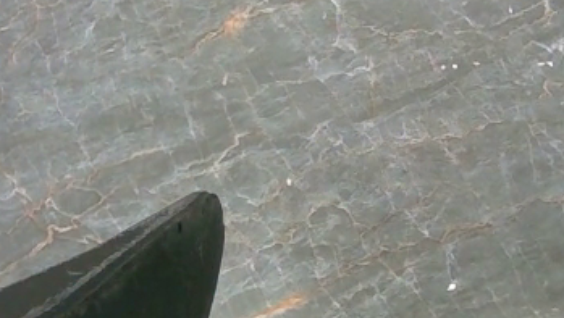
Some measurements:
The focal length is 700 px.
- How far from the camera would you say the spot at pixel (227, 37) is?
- 0.426 m
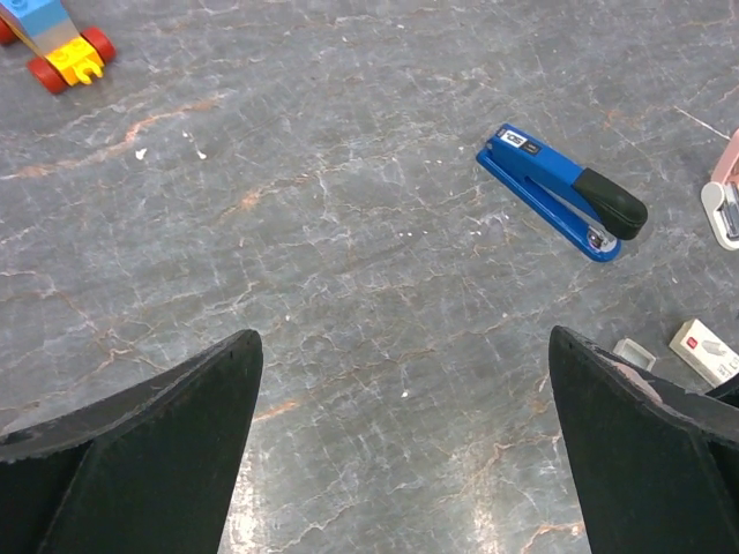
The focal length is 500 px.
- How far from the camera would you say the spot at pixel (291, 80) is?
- 0.457 m
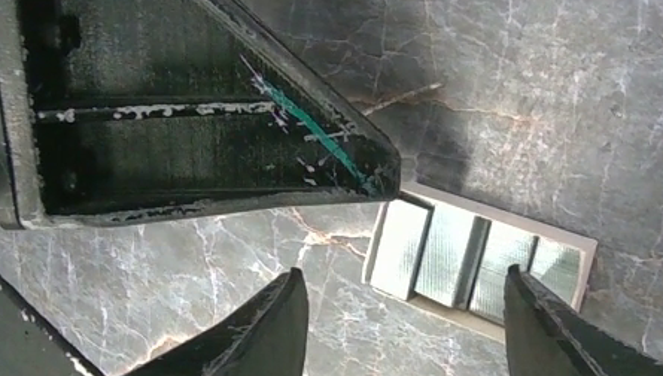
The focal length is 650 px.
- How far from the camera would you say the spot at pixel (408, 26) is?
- 0.180 m
